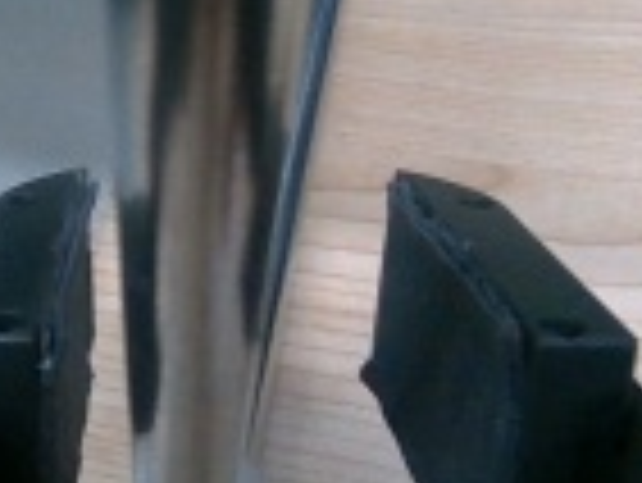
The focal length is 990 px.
Q1. Depth to the surface at (184, 421), please.
A1. 8.3 cm

Q2. Is the surface at (11, 289) at less than 13 cm from the camera? Write 1 for yes and 0 for no.
A2. 1

Q3. Guess how far the surface at (635, 152) is from the lens.
A3. 19.5 cm

Q4. Checking: how far is the surface at (566, 362) from the surface at (480, 366)?
A4. 0.8 cm

Q5. Pick the farther one: the surface at (471, 375) or the surface at (566, 243).
A5. The surface at (566, 243)

